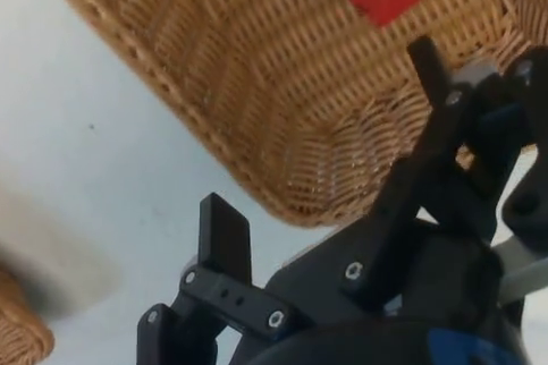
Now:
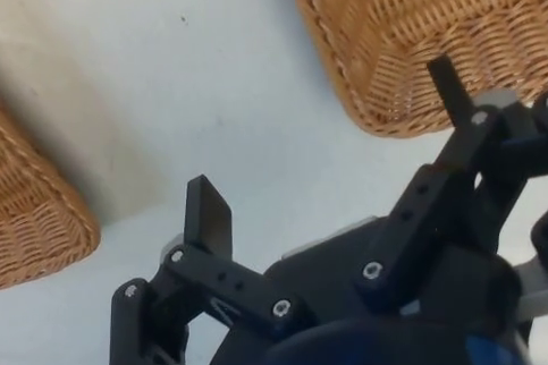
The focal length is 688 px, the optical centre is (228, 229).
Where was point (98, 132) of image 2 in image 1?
[37, 235]
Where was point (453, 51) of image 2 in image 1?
[374, 128]
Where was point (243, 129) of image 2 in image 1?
[182, 216]
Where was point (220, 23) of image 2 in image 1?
[130, 126]
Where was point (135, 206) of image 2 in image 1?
[94, 295]
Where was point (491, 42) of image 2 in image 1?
[413, 116]
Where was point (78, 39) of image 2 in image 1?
out of view
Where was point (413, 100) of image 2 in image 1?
[337, 185]
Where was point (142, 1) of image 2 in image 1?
[45, 117]
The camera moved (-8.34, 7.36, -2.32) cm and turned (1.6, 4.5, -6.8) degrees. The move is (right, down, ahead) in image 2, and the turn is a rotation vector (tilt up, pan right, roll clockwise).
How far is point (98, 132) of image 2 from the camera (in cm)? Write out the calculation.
In image 1: (37, 235)
Lens distortion: small
Corrected for the turn = (37, 235) rotated by (-1.6, -4.5, 6.8) degrees = (-23, 228)
Parallax in x = -23 - 98 = -121 px
Pixels from centre = -23 - 228 = -251 px
Depth = (focal length * move right - pixels from centre * move ahead) / parallax = (688 * (-8.34) - (-251) * (-2.32)) / (-121) = (-5737.92 - 582.32) / (-121) = -6320.24 / (-121) = 52.2 cm
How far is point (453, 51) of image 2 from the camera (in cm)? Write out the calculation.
In image 1: (374, 128)
Lens distortion: small
Corrected for the turn = (374, 128) rotated by (-1.6, -4.5, 6.8) degrees = (328, 163)
Parallax in x = 328 - 453 = -125 px
Pixels from centre = 328 - 228 = 100 px
Depth = (focal length * move right - pixels from centre * move ahead) / parallax = (688 * (-8.34) - 100 * (-2.32)) / (-125) = (-5737.92 - (-232)) / (-125) = -5505.92 / (-125) = 44.0 cm
